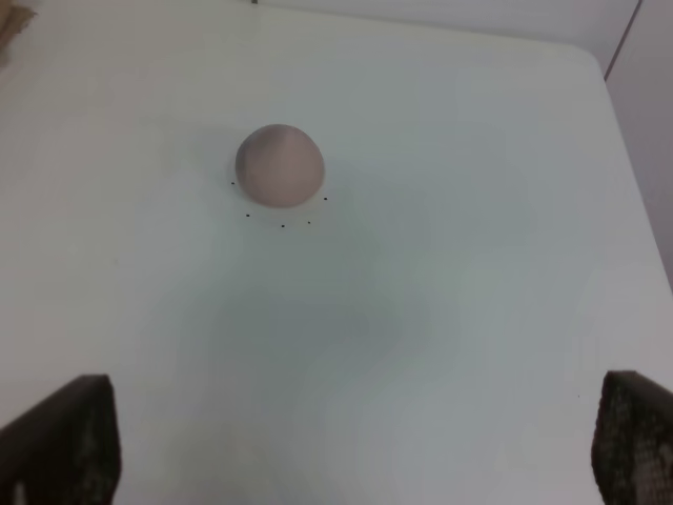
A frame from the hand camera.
pixel <172, 297> vs pixel <546, 83> nearer: pixel <172, 297>
pixel <325, 47> vs pixel <629, 183> nearer: pixel <629, 183>
pixel <469, 367> vs pixel <144, 55> nearer: pixel <469, 367>
d(pixel <325, 47>, pixel <144, 55>): 0.16 m
distance camera to pixel <483, 240>: 0.45 m
Euclidean pixel <629, 183>–pixel <469, 367>: 0.23 m
